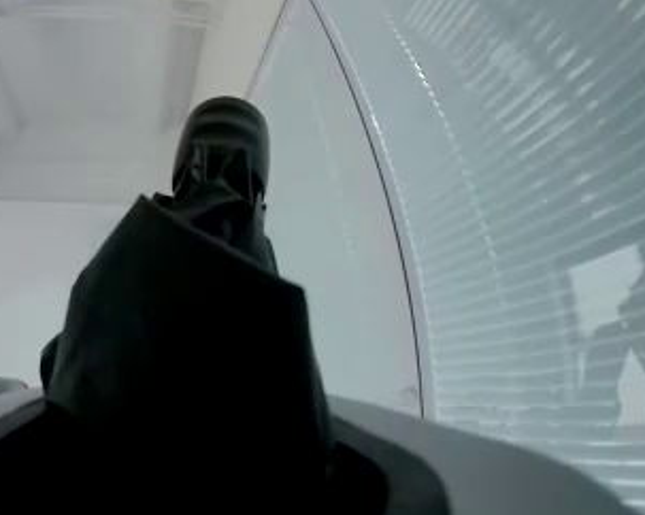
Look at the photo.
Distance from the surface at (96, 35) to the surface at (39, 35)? about 0.48m
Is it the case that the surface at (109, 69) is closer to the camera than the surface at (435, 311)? no
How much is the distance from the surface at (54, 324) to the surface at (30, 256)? about 0.63m
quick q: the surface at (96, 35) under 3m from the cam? yes
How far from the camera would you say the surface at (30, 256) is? about 1.87m
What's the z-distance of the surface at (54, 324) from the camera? about 1.87m
